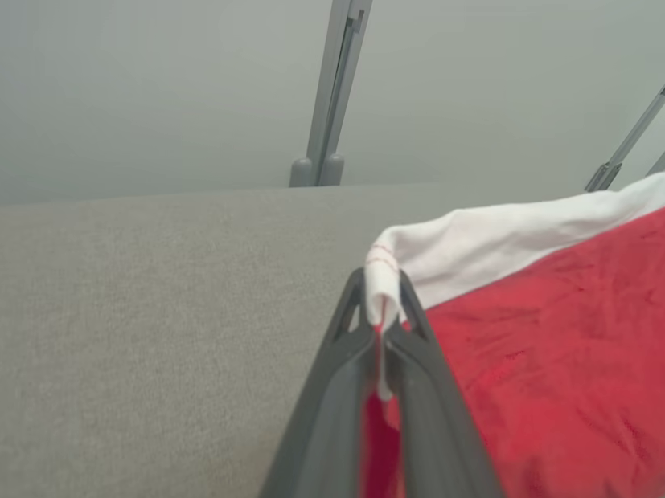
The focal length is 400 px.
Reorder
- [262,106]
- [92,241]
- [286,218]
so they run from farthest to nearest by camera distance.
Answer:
[262,106] > [286,218] > [92,241]

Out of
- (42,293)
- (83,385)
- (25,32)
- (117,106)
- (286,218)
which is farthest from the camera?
(117,106)

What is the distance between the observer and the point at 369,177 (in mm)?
849

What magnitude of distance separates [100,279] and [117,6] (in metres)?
0.36

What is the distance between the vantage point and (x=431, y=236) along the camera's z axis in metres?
0.11

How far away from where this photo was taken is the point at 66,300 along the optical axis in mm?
297

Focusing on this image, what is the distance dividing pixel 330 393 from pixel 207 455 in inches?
7.91

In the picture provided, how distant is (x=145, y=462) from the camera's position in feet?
0.75

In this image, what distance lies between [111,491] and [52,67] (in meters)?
0.50

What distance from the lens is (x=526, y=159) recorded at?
0.99 meters

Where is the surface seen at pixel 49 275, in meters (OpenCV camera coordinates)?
(-0.203, 0.019, 0.311)

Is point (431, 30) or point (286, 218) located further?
point (431, 30)

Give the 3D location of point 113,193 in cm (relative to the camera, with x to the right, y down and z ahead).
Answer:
(-33.6, -8.6, 65.5)

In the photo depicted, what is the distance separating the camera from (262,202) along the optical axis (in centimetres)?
42.3

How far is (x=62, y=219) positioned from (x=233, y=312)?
177 mm

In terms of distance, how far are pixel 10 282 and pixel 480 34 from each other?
0.76 meters

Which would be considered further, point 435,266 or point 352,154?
point 352,154

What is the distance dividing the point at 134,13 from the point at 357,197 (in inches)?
13.91

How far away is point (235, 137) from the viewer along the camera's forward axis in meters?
0.66

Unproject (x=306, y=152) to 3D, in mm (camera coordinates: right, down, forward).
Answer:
(-47, -179, 740)

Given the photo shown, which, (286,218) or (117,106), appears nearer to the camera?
(286,218)

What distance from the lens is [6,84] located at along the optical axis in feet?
1.63

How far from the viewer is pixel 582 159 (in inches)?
42.04
